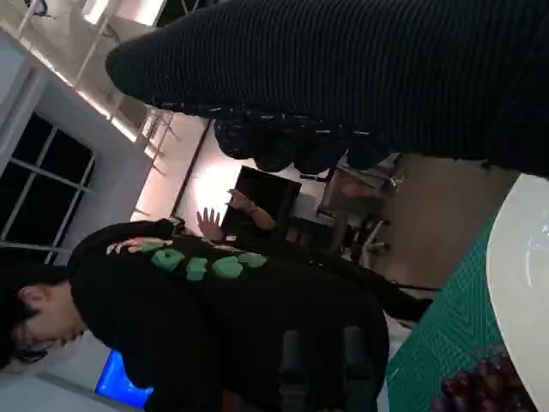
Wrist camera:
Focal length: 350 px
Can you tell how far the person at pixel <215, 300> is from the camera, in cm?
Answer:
51.5
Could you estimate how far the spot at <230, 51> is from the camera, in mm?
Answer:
78
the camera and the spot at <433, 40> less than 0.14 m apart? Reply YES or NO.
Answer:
YES
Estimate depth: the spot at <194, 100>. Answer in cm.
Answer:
8.6
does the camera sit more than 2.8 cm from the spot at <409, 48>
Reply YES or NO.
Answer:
YES
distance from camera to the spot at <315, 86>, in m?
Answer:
0.071
